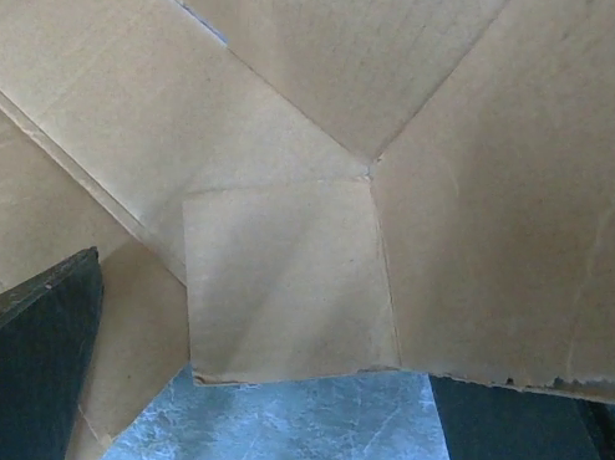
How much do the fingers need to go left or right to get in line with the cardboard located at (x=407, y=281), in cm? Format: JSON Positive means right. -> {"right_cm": 4.0}
